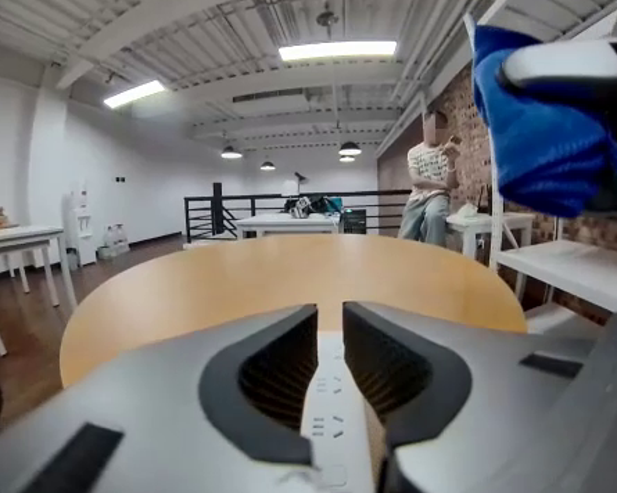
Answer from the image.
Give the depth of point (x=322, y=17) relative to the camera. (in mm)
Roughly 1079 mm
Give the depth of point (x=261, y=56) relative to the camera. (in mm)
Roughly 2063 mm
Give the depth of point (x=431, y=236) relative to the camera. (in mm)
Roughly 1297 mm
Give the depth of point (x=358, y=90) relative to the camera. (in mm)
Roughly 2841 mm
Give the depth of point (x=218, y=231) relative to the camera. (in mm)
Roughly 3558 mm
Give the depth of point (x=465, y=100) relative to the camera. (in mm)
Roughly 1600 mm
